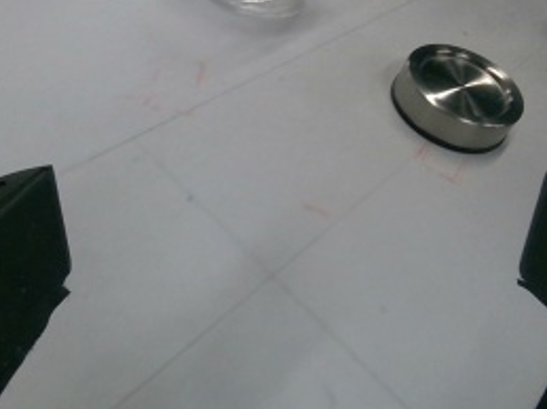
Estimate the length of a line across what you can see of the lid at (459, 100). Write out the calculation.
Real size ≈ 6.7 cm
Edges: (404, 65), (508, 131)
Size in the image = √((508 - 404)² + (131 - 65)²) = 123 px
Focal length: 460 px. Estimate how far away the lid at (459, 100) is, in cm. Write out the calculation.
Distance = focal length · real size / size in the image = 460 · 6.7 / 123 = 25.1 cm
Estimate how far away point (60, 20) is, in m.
0.250
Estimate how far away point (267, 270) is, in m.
0.188
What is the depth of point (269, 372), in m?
0.164
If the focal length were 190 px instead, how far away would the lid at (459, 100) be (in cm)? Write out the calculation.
Distance = focal length · real size / size in the image = 190 · 6.7 / 123 = 10.3 cm
